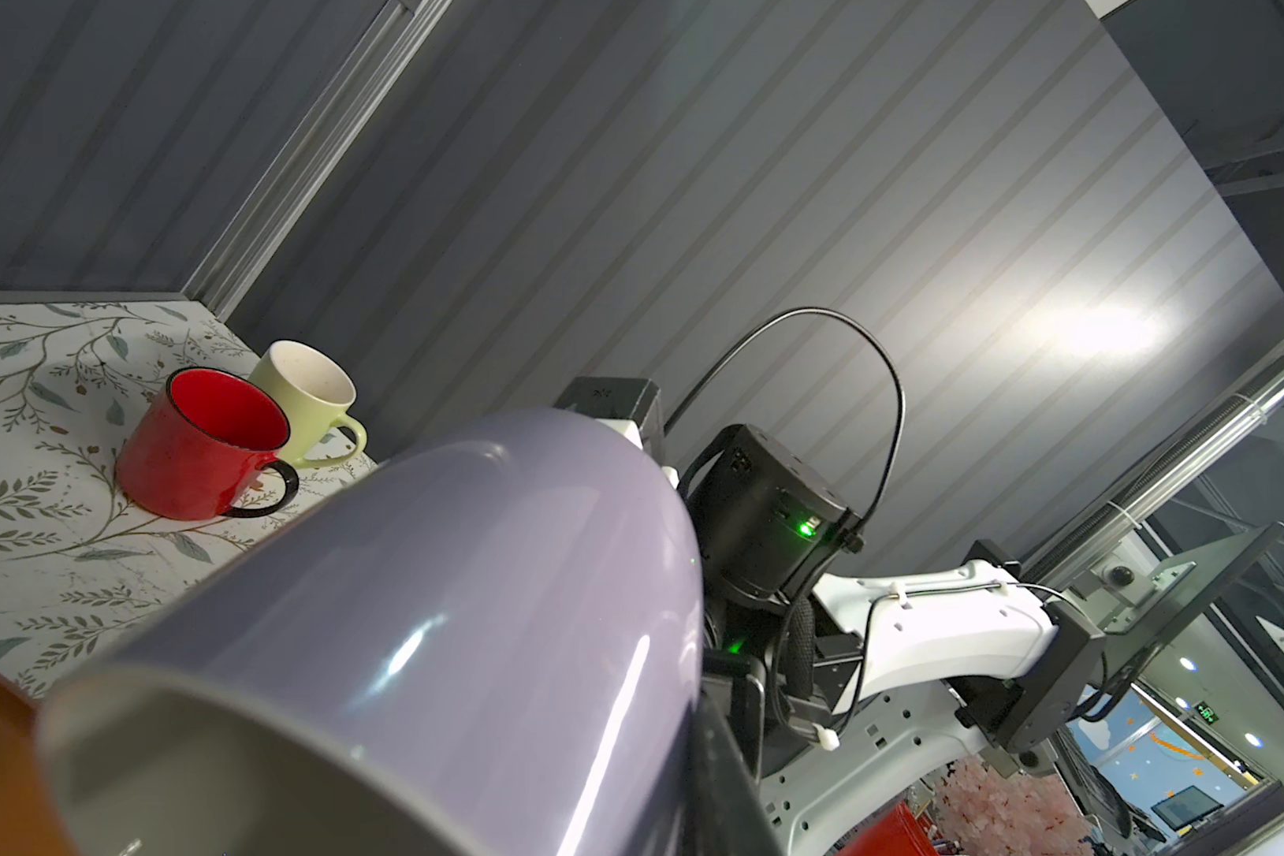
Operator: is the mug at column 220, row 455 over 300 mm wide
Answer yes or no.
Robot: no
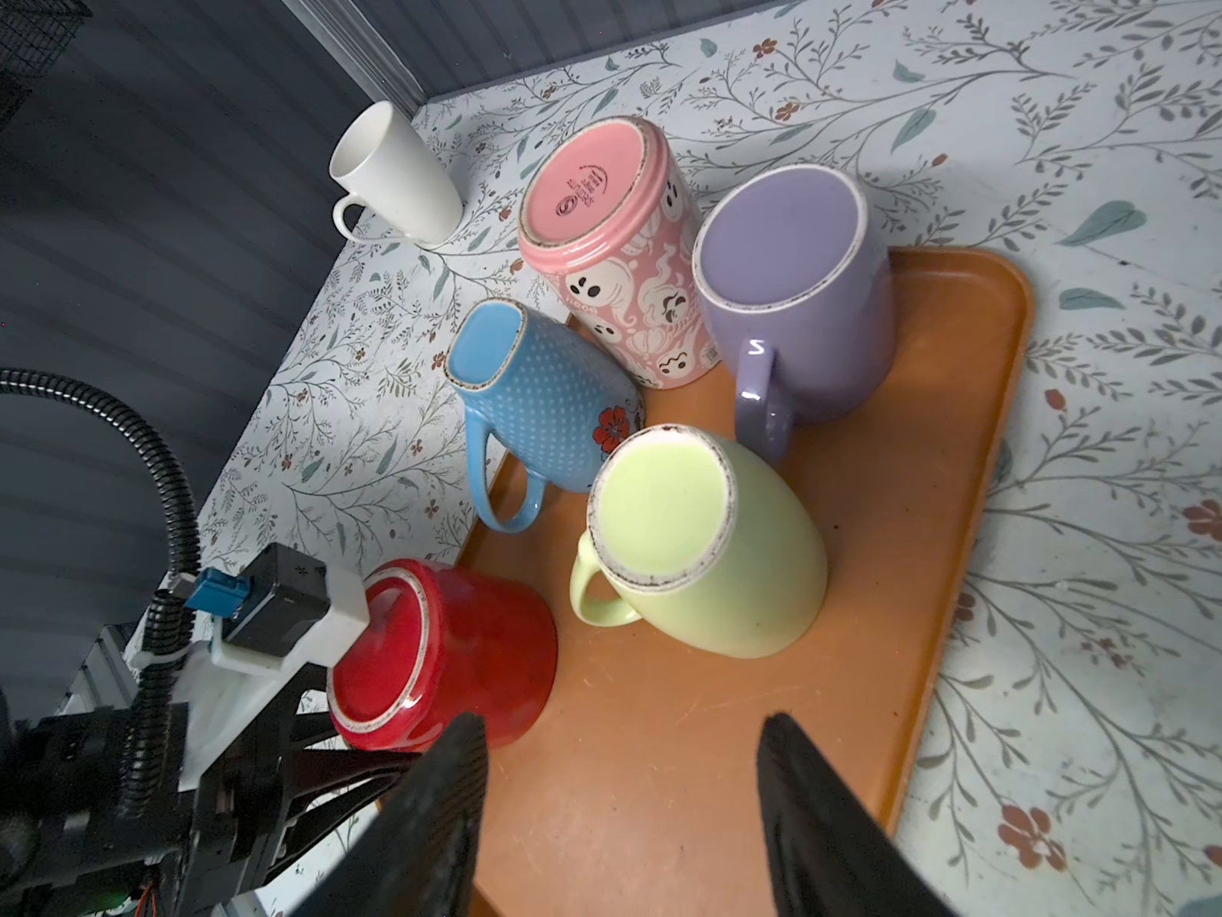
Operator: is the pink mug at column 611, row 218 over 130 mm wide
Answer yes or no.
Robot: no
